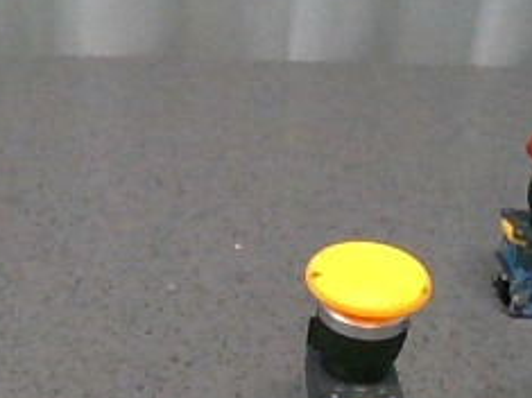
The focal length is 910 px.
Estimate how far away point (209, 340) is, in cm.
37.1
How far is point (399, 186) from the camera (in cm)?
49.8
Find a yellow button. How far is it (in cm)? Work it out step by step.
Pixel: (363, 281)
Endpoints: (306, 281), (431, 281)
Apparent span = 431 - 306 = 125 px
Actual span ≈ 3.8 cm
Depth = focal length · actual span / apparent span = 910 · 3.8 / 125 = 27.7 cm
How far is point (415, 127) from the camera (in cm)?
57.2
